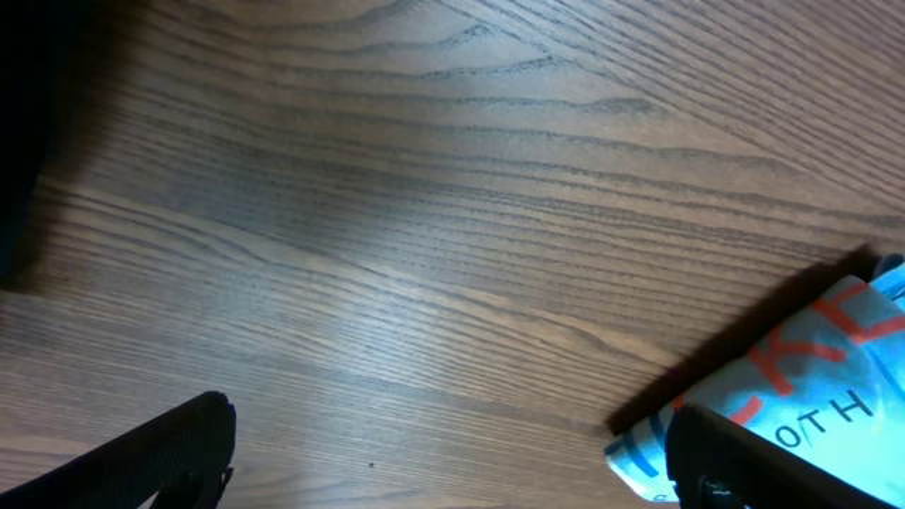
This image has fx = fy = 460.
How far is the cloth at (812, 390) from me, looking through this camera (cm)? Roughly is fine.

~25 centimeters

Which way to the cloth at (812, 390) from the tool tip, left or right?

right

